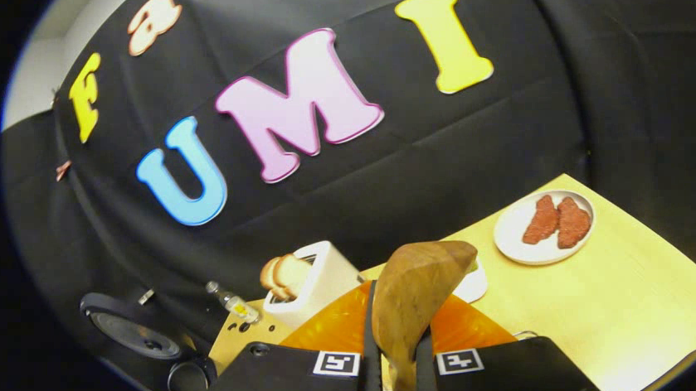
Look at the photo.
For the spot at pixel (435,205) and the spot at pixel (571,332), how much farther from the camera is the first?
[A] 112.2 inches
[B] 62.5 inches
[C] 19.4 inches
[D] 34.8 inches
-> [C] 19.4 inches
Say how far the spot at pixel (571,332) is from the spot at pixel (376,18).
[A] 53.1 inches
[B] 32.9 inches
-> [B] 32.9 inches
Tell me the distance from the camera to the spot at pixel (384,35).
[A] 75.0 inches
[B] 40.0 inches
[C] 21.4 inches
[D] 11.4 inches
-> [C] 21.4 inches
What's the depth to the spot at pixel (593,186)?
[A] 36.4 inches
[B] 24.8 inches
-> [B] 24.8 inches
